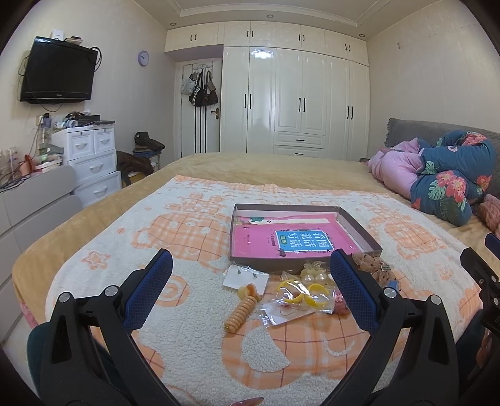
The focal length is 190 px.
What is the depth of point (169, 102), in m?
2.89
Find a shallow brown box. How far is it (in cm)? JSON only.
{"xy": [359, 230], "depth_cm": 40.7}
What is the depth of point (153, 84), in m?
2.25
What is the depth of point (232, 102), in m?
2.58
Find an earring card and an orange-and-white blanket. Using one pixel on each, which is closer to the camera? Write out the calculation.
Earring card: pixel (245, 276), depth ~ 28.0 cm
Orange-and-white blanket: pixel (194, 340), depth ~ 17.9 cm
Depths: 17.9 < 28.0
Closer: orange-and-white blanket
